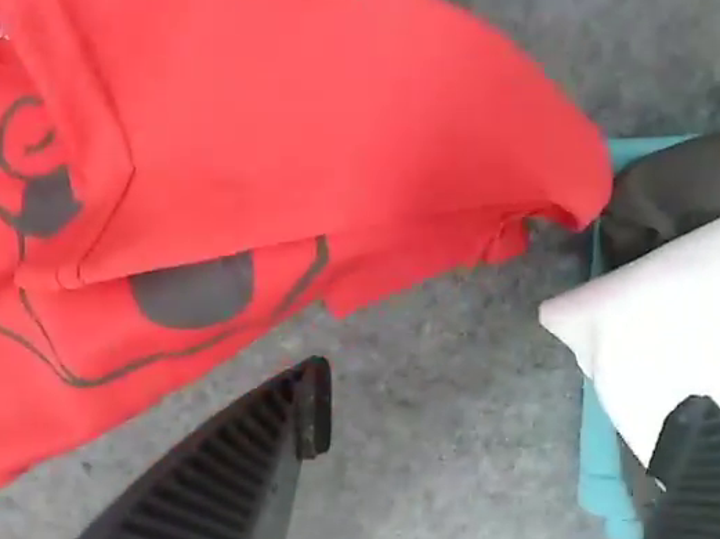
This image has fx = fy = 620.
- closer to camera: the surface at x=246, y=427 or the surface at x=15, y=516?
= surface at x=246, y=427
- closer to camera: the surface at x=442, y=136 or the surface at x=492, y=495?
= surface at x=442, y=136
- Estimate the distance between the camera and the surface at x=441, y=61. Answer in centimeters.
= 20.1
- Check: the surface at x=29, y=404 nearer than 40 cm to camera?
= yes
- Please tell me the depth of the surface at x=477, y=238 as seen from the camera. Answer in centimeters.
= 22.1
